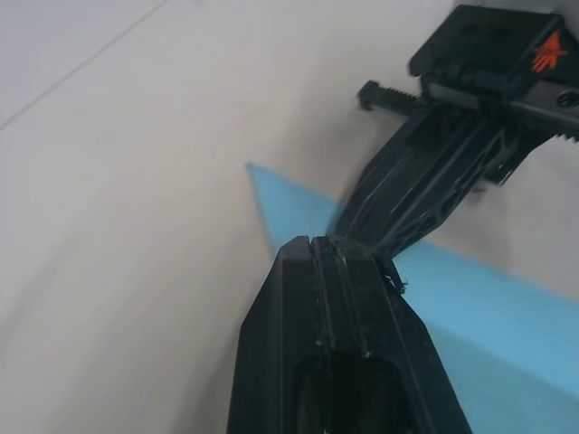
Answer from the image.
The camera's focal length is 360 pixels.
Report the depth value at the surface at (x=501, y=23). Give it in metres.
0.115 metres
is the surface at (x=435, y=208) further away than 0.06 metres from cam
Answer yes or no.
yes
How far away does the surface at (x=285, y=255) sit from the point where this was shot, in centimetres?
7.3 centimetres
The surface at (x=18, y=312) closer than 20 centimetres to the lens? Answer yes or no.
yes
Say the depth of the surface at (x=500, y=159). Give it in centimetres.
13.2 centimetres
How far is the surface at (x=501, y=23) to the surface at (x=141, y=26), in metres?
0.212 metres
